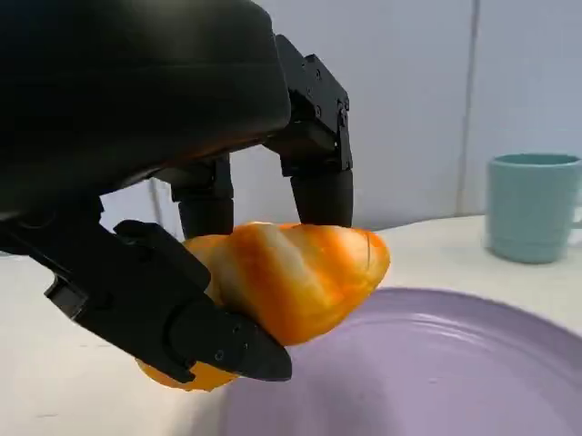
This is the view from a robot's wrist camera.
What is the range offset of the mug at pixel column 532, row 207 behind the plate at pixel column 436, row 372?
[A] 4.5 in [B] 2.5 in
A
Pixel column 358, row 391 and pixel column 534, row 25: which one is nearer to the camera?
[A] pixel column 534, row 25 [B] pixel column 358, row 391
B
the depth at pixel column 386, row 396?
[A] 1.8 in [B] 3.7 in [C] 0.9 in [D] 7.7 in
D
